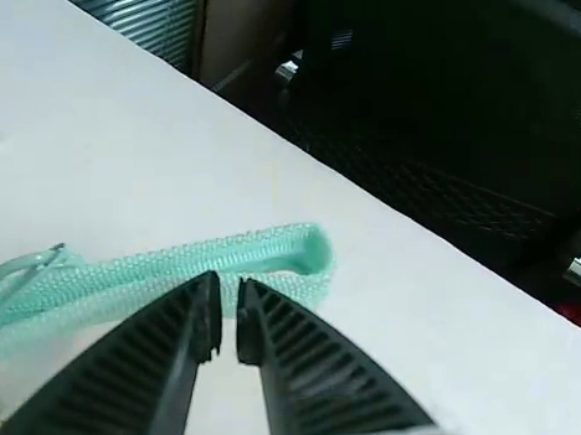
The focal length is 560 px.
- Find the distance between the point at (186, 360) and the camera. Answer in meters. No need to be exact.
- 0.11 m.
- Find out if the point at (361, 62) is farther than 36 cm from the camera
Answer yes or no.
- Yes.
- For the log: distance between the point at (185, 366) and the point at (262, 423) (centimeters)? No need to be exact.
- 26 cm.
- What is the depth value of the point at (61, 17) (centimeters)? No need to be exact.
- 56 cm.
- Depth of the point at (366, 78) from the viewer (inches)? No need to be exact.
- 29 in.
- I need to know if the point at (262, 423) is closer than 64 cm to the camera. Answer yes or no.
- Yes.
